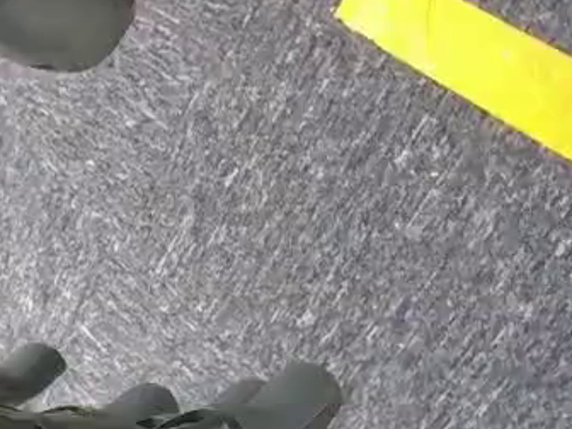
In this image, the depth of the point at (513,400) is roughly 0.60 m.
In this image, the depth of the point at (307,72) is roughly 0.65 m.
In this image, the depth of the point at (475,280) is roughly 0.61 m.
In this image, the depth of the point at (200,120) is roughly 0.71 m.
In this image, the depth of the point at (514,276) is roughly 0.59 m.
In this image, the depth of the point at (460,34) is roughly 0.59 m.
